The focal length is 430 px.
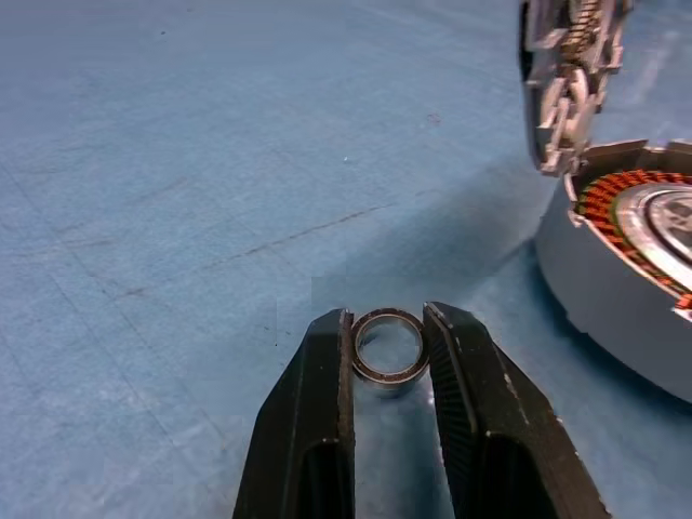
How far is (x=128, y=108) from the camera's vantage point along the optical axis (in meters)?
0.187

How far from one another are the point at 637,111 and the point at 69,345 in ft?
1.002

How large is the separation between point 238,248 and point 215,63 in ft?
0.478

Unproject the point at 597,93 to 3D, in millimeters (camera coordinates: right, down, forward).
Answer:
(78, -54, 133)

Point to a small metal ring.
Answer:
(389,346)

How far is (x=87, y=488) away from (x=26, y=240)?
8.1cm

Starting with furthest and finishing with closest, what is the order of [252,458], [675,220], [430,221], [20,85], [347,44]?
[347,44]
[20,85]
[430,221]
[675,220]
[252,458]

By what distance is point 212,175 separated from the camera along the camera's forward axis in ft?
0.526

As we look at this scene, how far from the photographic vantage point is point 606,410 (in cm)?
10.9

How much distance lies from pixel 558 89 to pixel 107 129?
0.167 metres

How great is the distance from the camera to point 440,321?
3.63 inches

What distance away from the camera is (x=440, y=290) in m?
0.133

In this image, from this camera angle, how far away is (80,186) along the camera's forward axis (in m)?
0.146

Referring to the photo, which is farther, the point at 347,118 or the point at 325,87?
the point at 325,87

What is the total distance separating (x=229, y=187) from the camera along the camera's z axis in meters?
0.157

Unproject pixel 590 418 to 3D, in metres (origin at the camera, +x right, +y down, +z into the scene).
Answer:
(0.061, 0.039, 0.107)

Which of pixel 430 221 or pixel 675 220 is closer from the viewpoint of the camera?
pixel 675 220

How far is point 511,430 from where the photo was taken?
62 mm
